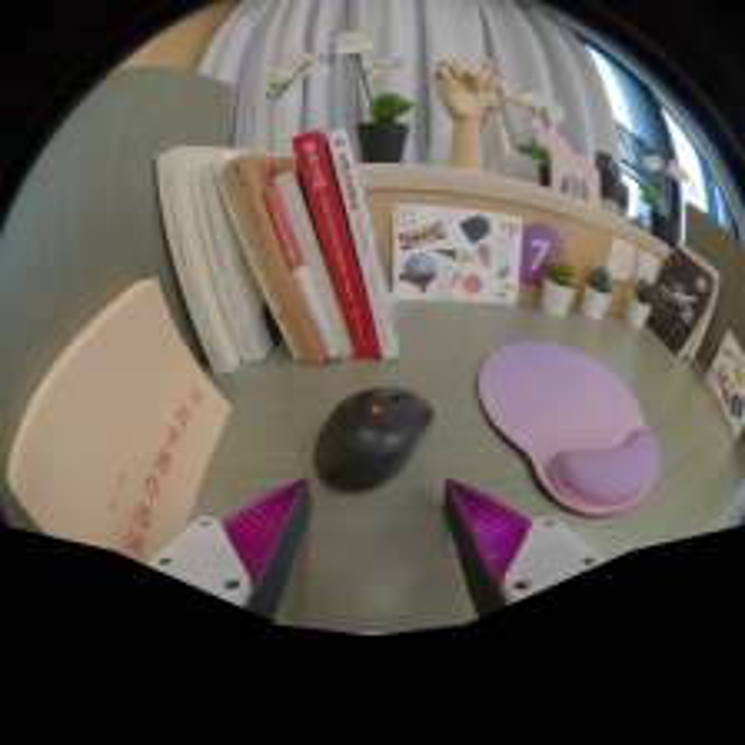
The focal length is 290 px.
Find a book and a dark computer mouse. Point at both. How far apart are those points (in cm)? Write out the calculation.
Book: at (310, 151), depth ≈ 19.1 cm
Dark computer mouse: at (370, 434), depth ≈ 20.1 cm
Gap across the image ≈ 23.7 cm
Depth gap = 20.1 - 19.1 = 1.0 cm
Distance = √(gap across the image² + depth gap²) = √(23.7² + 1.0²) = 23.7 cm
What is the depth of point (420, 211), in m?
0.379
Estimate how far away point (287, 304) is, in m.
0.277
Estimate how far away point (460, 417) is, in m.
0.260
